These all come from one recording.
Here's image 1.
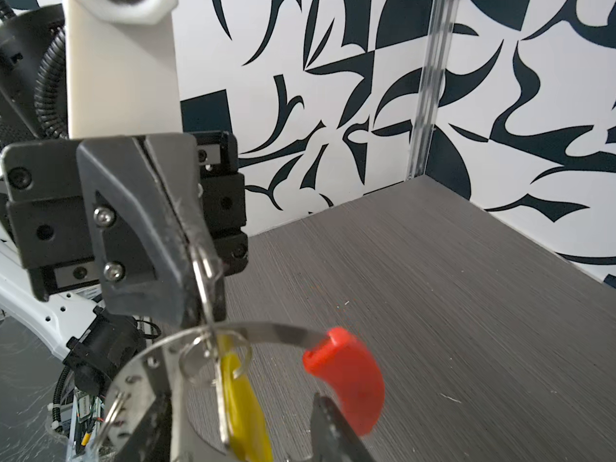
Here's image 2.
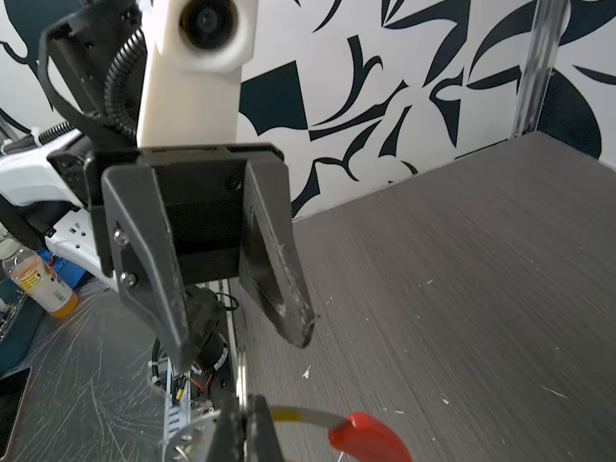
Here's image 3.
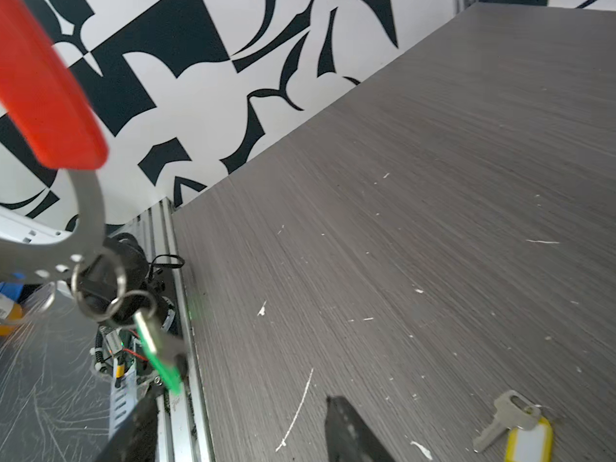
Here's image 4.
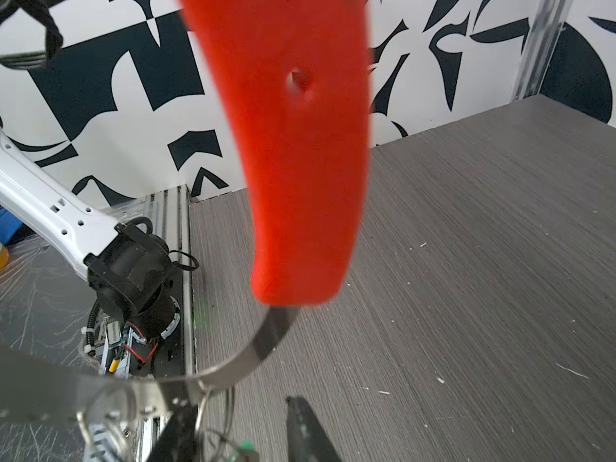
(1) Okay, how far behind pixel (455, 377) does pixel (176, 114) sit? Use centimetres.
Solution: roughly 19.8 cm
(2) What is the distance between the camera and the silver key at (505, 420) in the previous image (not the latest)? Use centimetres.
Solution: roughly 27.8 cm
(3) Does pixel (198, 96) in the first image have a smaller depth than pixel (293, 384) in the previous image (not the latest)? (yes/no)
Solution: no
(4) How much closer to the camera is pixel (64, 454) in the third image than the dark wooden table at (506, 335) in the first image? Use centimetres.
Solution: 19.2 cm
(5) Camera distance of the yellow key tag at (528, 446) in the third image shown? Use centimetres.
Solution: roughly 26.6 cm
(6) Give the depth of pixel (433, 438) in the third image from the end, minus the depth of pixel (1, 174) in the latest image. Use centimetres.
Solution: 14.3 cm
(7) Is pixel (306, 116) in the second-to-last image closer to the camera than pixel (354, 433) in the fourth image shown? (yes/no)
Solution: no
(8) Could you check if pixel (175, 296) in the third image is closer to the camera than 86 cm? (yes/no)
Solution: yes
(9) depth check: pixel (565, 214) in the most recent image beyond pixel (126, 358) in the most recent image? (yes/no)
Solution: yes
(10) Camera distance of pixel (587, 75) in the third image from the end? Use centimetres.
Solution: roughly 70.8 cm
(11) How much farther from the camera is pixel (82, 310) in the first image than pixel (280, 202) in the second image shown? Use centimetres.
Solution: 21.2 cm
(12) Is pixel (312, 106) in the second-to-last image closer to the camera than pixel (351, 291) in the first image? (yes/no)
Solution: no
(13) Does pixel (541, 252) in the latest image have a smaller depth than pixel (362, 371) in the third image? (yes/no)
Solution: no
